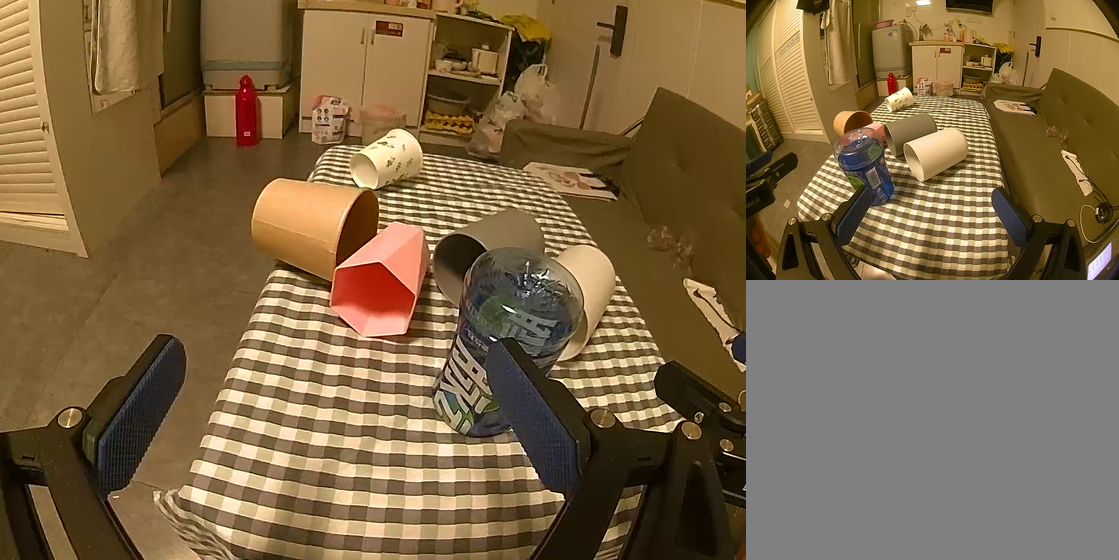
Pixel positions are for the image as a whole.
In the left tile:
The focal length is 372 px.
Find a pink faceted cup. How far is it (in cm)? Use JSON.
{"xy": [379, 283], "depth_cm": 29.8}
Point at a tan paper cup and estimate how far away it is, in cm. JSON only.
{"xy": [310, 235], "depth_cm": 28.8}
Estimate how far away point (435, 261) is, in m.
0.32
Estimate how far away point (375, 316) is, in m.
0.29
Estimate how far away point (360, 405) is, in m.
0.23
